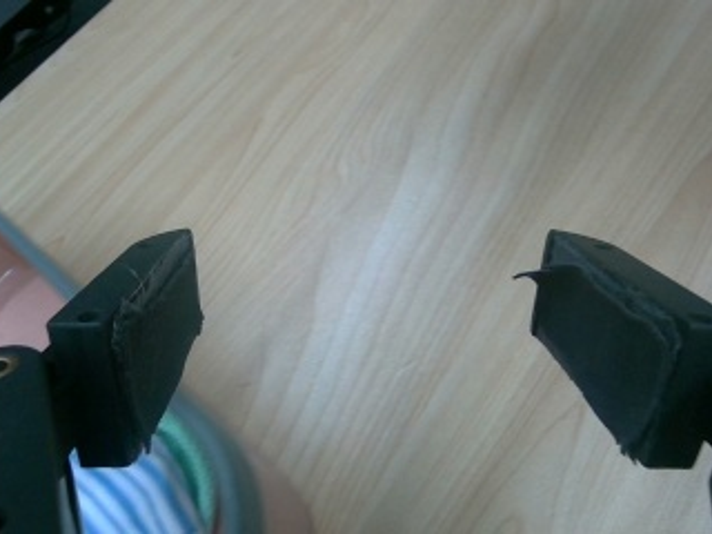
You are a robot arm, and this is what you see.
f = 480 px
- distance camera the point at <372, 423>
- It's 7.9 inches away.
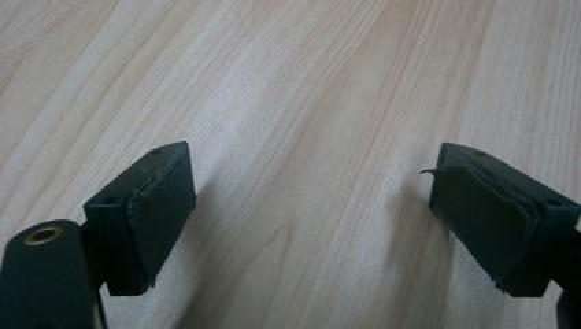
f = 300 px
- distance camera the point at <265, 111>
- It's 4.6 inches away.
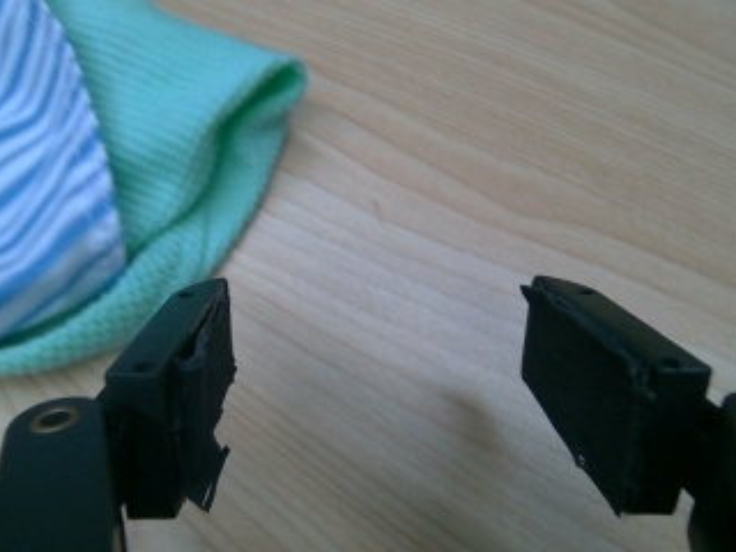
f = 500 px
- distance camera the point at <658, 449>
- It's 2.7 inches away.
